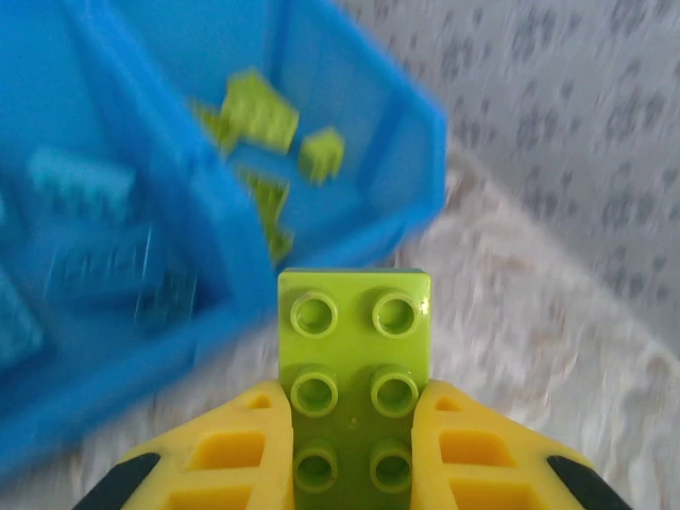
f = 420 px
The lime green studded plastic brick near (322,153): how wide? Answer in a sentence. Side to side, the width of the lime green studded plastic brick near (322,153) is about 35 mm.
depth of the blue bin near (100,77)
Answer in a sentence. The distance between the lens and the blue bin near (100,77) is 249 mm.
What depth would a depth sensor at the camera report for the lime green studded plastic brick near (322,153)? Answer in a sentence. The distance from the camera to the lime green studded plastic brick near (322,153) comes out to 329 mm.
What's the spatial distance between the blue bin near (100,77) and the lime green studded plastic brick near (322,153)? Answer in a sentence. The lime green studded plastic brick near (322,153) lies at a distance from the blue bin near (100,77) of about 155 mm.
